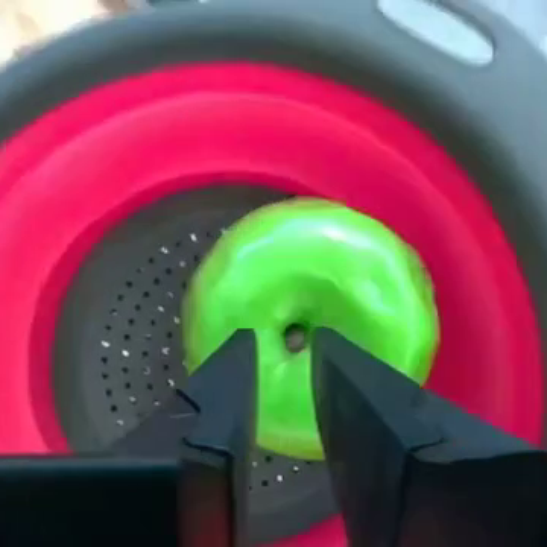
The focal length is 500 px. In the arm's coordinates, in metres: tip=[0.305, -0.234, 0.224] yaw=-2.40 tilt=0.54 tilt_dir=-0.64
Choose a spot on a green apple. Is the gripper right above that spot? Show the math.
Green apple: pixel (307, 268)
Spot straight below the gripper: (295, 354)
Error right in the image ≈ 0.003 m
Error up in the image ≈ 0.023 m
Image right, in the arm's axes = (cos(yaw), sin(yaw)) = (cos(-2.40), sin(-2.40)) = (-0.737, -0.675)
Image up, in the arm's axes = (-sin(yaw), cos(yaw)) = (0.675, -0.737)
Move = error right * image right + error up * image up = 0.003 * (-0.737, -0.675) + 0.023 * (0.675, -0.737) = (0.013, -0.019) m
New position = tip + move = (0.305, -0.234) + (0.013, -0.019) = (0.318, -0.253) m
Length of the move = sqrt(0.013^2 + (-0.019)^2) = 0.023 m
Lined up (within 0.02 m)? 0.023 >= 0.02, so no
